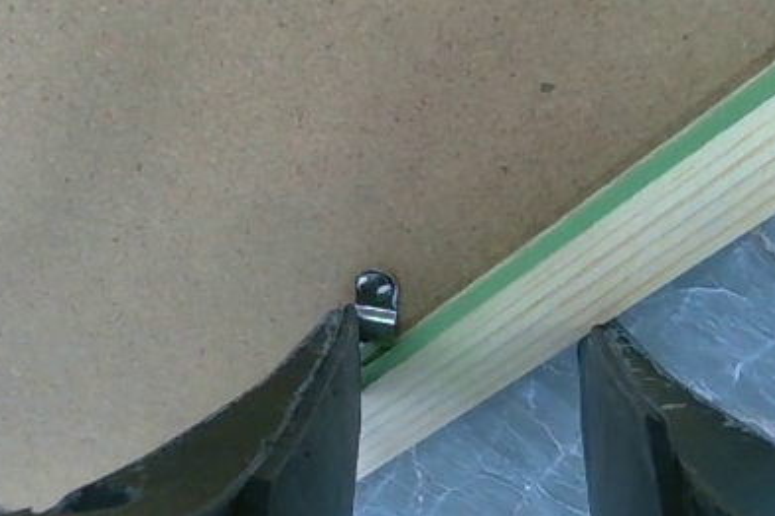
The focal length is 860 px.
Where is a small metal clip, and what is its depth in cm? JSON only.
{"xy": [373, 288], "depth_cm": 15.1}
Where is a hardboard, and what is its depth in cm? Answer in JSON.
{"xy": [152, 32], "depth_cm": 13.2}
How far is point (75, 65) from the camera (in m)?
0.137
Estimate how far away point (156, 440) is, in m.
0.185
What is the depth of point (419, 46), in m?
0.128
